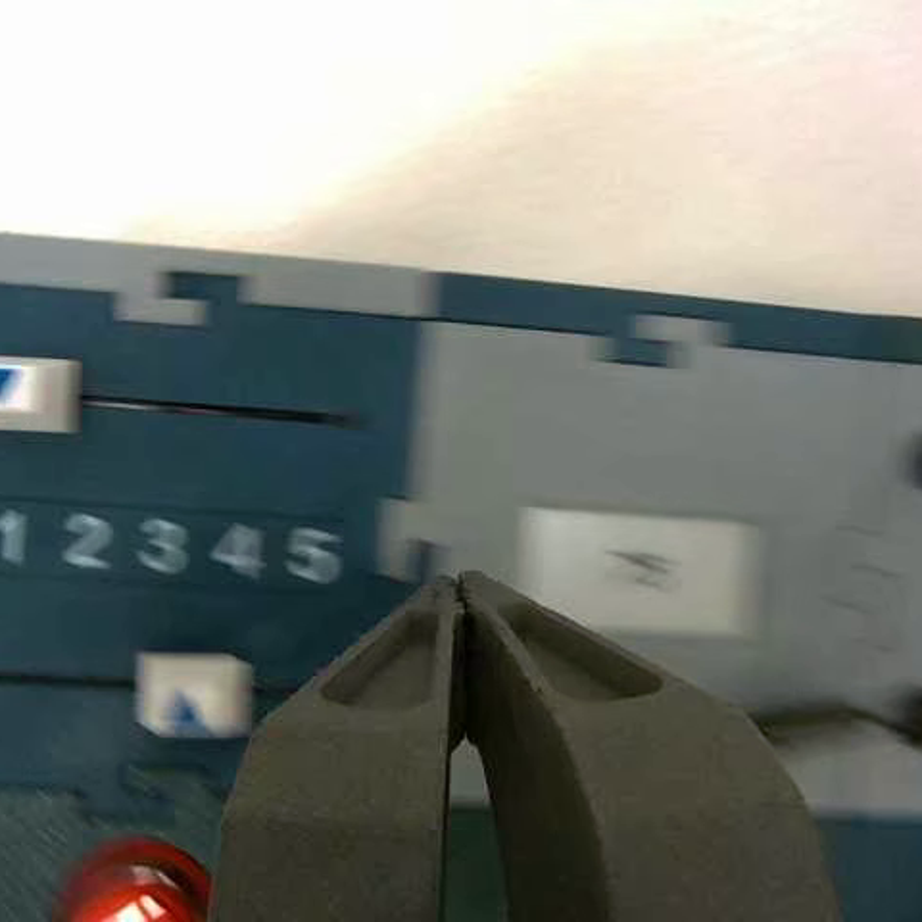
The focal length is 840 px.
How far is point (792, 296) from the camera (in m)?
0.269
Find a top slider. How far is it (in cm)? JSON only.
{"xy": [18, 390], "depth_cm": 15.3}
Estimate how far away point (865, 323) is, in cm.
18.0
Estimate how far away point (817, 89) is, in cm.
27.0
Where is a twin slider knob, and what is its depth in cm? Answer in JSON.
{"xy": [194, 696], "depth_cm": 15.6}
